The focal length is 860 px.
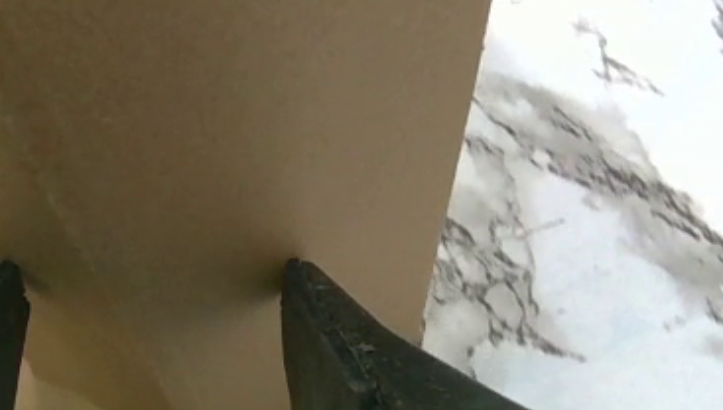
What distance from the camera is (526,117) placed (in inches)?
10.73

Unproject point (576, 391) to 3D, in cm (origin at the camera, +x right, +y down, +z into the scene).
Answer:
(5.2, 4.6, 23.2)

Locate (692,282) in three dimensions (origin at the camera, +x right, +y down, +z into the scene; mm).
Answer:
(85, 20, 248)

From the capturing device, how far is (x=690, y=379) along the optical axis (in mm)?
235

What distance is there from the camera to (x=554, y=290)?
9.67 inches

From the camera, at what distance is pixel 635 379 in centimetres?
23.4

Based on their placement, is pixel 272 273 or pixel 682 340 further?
pixel 682 340

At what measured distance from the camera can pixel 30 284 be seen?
147 mm

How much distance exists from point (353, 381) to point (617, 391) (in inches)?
6.15

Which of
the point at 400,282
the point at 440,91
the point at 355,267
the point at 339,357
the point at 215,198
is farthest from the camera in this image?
the point at 400,282

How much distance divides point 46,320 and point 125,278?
1.92 inches

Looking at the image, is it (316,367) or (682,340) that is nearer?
(316,367)

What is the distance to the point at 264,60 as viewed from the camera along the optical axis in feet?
0.372

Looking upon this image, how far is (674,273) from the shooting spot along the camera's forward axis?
249 millimetres

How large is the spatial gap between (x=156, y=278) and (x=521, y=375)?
0.419 feet

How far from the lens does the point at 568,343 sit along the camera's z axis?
0.782ft

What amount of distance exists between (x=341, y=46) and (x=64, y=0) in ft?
0.157

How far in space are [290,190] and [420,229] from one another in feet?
0.177

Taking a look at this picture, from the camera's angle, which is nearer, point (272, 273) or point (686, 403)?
point (272, 273)

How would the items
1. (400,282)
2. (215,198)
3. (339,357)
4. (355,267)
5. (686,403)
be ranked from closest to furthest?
1. (339,357)
2. (215,198)
3. (355,267)
4. (400,282)
5. (686,403)

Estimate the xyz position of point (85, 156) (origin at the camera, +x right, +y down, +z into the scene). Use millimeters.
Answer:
(-34, -6, 102)

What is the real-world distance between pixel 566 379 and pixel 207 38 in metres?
0.161

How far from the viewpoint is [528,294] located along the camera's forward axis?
24.4cm
